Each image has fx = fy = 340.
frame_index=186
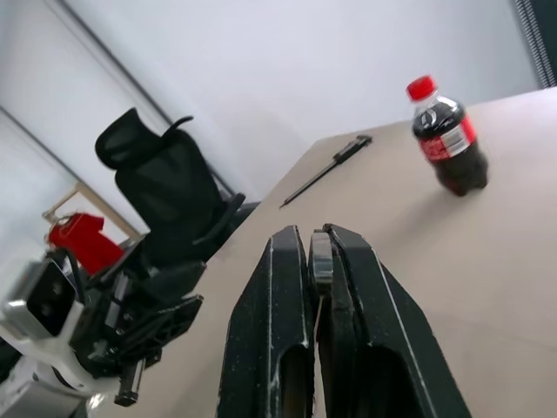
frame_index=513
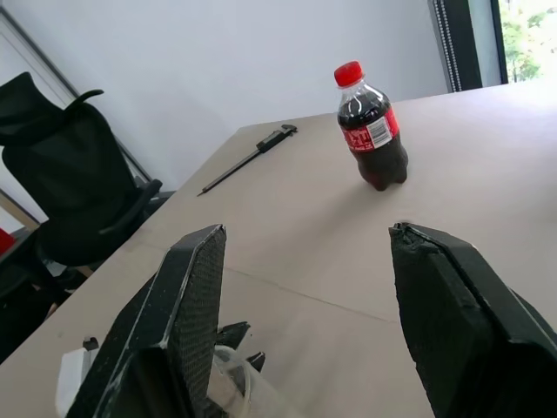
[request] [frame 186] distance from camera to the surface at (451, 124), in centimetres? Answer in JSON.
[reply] {"value_cm": 34.7}
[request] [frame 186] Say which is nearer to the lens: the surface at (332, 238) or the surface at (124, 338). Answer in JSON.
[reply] {"value": "surface at (332, 238)"}
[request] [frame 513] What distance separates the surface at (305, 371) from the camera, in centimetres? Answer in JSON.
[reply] {"value_cm": 27.9}
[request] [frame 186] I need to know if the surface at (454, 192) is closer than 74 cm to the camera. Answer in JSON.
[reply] {"value": true}
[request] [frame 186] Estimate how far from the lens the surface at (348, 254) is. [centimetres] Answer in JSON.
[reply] {"value_cm": 7.5}
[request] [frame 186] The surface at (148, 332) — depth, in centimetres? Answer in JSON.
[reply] {"value_cm": 22.1}
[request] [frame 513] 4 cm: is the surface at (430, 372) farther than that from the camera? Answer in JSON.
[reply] {"value": true}
